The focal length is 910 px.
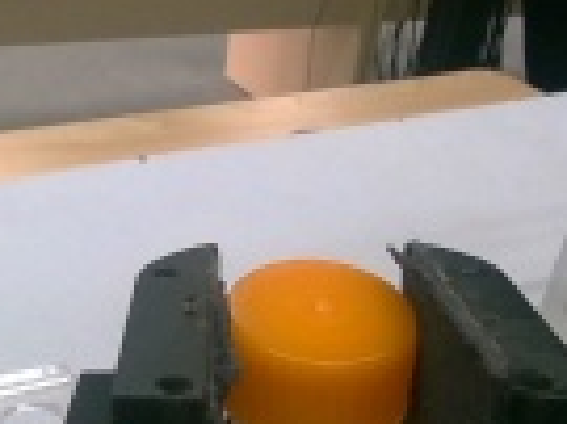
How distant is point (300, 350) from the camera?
0.098m

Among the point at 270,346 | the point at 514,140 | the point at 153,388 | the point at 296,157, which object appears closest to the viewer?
the point at 153,388

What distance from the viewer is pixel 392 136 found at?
24.36 inches

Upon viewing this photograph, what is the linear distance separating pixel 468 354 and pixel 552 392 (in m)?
0.011

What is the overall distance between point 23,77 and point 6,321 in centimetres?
206.3

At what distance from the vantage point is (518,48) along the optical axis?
67.86 inches

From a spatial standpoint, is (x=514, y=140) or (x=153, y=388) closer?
(x=153, y=388)

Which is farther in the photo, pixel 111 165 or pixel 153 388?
pixel 111 165

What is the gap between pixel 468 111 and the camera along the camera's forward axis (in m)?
0.678

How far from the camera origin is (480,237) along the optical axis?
0.514 meters

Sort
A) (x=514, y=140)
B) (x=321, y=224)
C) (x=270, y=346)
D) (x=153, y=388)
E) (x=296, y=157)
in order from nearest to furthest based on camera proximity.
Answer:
(x=153, y=388)
(x=270, y=346)
(x=321, y=224)
(x=296, y=157)
(x=514, y=140)

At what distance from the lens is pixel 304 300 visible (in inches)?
4.35

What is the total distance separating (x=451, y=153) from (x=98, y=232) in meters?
0.255

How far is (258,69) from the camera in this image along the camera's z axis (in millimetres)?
2422

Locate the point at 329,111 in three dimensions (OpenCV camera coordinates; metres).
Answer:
(0.033, -0.073, 0.698)

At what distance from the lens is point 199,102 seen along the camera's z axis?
2363mm

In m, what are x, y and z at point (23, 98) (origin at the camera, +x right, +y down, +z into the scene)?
(-0.635, -0.272, 2.217)

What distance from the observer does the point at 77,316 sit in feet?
1.304

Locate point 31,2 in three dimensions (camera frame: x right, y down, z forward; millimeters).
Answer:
(-447, -368, 1628)

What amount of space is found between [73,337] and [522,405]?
0.326m

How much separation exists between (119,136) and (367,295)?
0.516 metres

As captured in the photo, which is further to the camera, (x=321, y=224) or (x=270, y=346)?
(x=321, y=224)

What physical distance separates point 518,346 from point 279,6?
1.823 m
